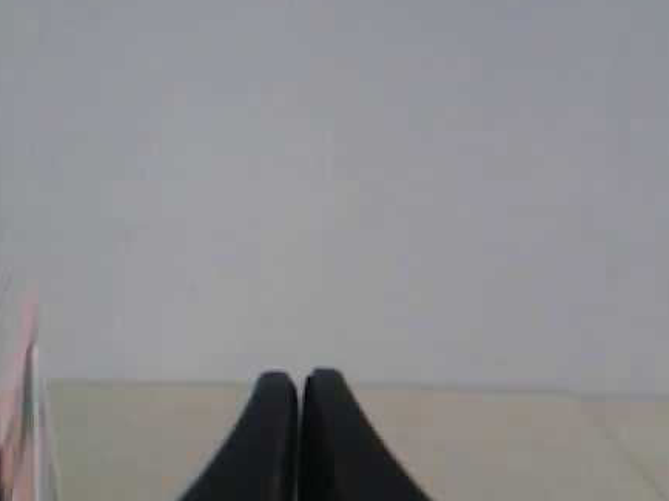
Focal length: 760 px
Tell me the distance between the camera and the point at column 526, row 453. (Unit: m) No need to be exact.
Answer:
0.68 metres
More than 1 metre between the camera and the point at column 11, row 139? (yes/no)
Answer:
no
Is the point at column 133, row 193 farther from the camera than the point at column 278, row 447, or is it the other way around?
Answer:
the point at column 133, row 193
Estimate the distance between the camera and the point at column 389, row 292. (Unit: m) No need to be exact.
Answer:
0.73 metres
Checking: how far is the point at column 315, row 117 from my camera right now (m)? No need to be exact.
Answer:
0.66 metres
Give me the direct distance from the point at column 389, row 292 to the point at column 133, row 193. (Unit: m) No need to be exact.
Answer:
0.25 metres
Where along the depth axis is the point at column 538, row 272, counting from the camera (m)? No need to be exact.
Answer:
0.74 metres
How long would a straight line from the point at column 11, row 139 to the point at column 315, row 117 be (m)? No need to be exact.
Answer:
0.26 metres
